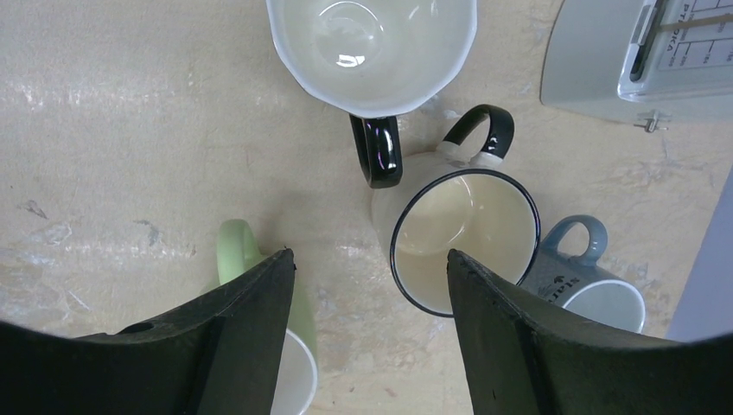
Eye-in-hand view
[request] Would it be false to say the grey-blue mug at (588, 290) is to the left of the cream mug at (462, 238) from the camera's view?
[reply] yes
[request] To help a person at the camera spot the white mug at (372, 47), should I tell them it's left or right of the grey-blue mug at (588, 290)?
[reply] left
